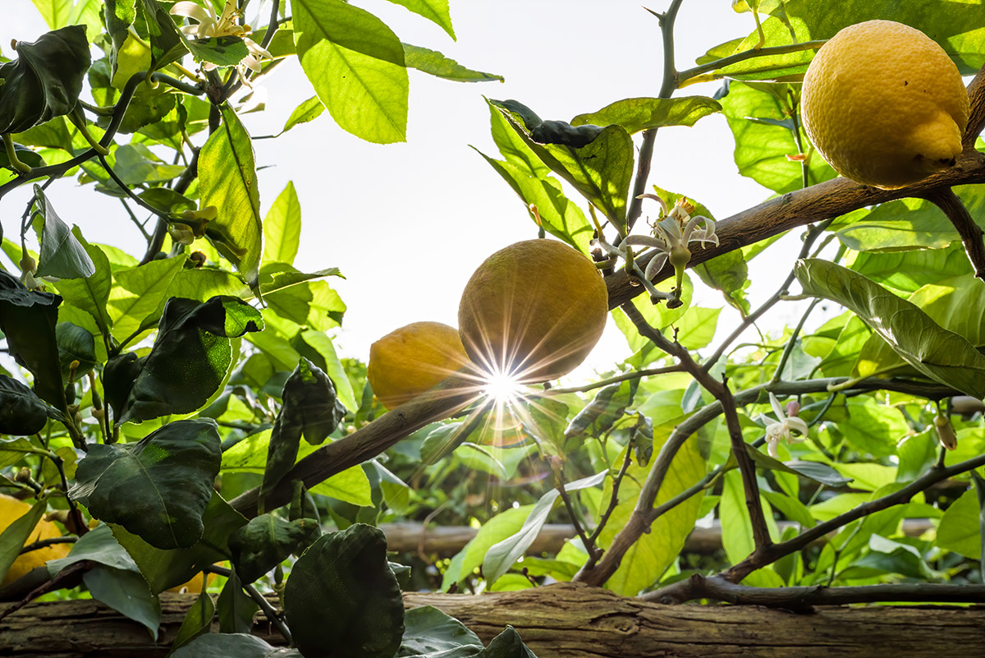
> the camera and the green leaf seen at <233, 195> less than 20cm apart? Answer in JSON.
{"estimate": false}
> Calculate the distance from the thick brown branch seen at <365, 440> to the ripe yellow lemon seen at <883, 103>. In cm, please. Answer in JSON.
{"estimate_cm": 27.3}
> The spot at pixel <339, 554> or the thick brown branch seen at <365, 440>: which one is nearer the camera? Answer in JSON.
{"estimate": "spot at pixel <339, 554>"}
